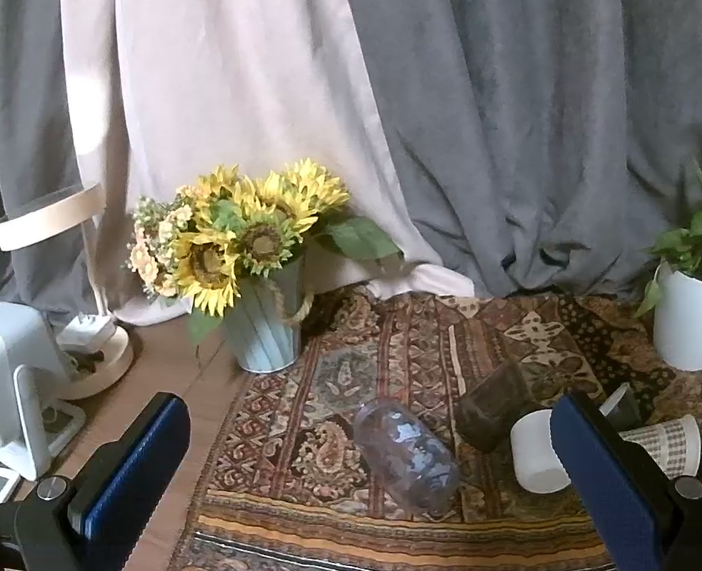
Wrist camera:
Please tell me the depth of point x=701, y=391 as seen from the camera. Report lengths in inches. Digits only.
17.2
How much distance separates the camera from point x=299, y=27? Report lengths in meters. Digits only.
0.485
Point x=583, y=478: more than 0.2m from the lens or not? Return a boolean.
false
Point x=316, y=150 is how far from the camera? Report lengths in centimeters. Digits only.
57.9
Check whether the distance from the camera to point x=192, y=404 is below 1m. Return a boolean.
true
